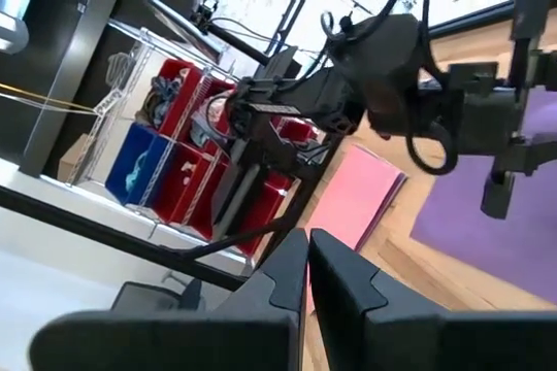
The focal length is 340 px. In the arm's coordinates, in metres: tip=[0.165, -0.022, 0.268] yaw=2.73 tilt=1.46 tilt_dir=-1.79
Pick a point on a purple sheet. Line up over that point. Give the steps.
Purple sheet: pixel (541, 248)
Going straight down, the gripper lands: right of the image
Offset right in the image ≈ -0.006 m
Offset up in the image ≈ 0.153 m
Image right, in the arm's axes = (cos(yaw), sin(yaw)) = (cos(2.73), sin(2.73)) = (-0.916, 0.400)
Image up, in the arm's axes = (-sin(yaw), cos(yaw)) = (-0.400, -0.916)
Move = offset right × image right + offset up × image up = -0.006 × (-0.916, 0.400) + 0.153 × (-0.400, -0.916) = (-0.056, -0.143) m
New position = tip + move = (0.165, -0.022) + (-0.056, -0.143) = (0.109, -0.165) m
Distance to move = √((-0.056)² + (-0.143)²) = 0.154 m
Lined up before moving (within 0.02 m)? 0.154 ≥ 0.02, so no
